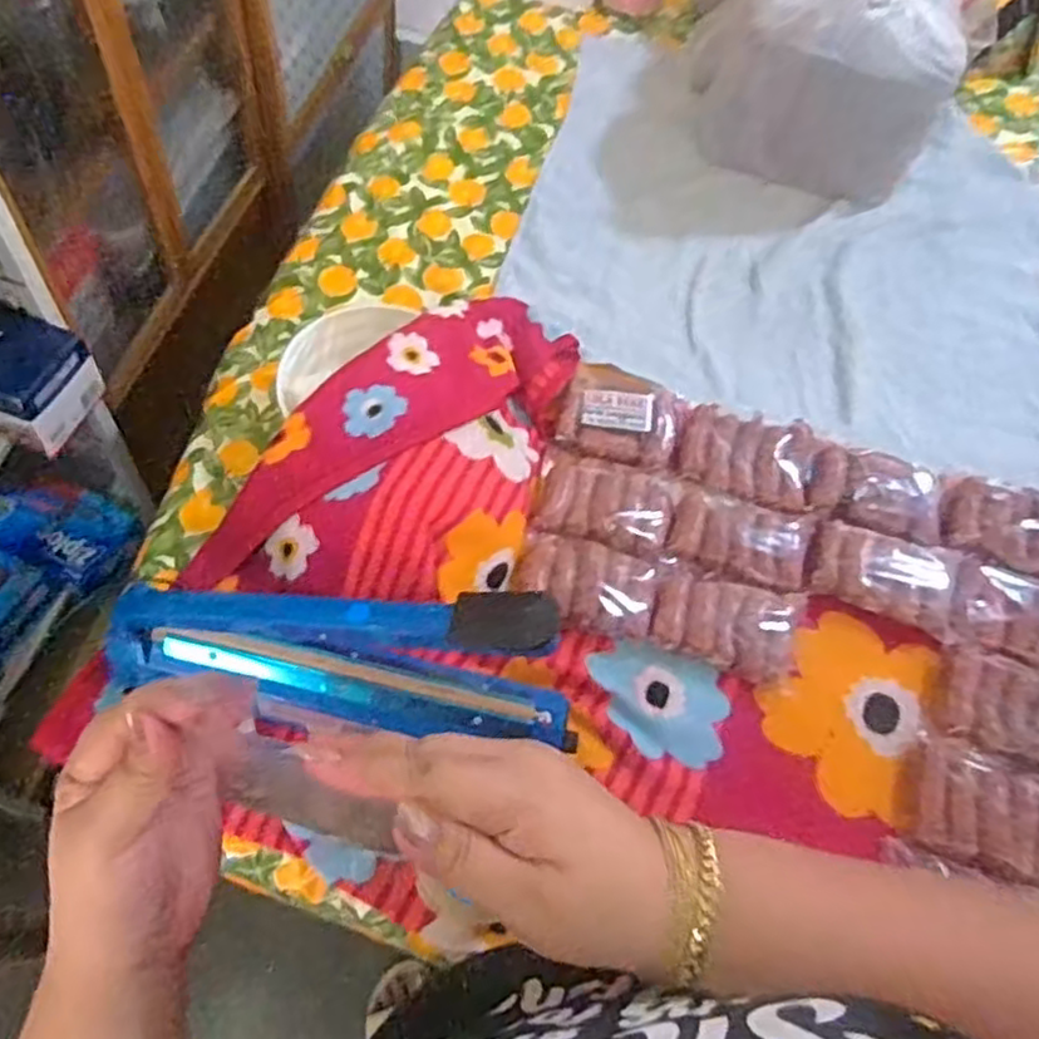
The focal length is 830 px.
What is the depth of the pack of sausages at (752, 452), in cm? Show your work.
Opposite edges: (678, 443), (847, 478)
True size ≈ 18.4 cm
Size in pixels = √((847 − 678)² + (478 − 443)²) = 173 px
Depth = focal length × true size / size in pixels = 830 × 18.4 / 173 = 88.3 cm
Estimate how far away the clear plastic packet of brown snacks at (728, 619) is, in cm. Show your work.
Opposite edges: (652, 615), (795, 644)
True size ≈ 13.9 cm
Size in pixels = √((795 − 652)² + (644 − 615)²) = 146 px
Depth = focal length × true size / size in pixels = 830 × 13.9 / 146 = 79.0 cm
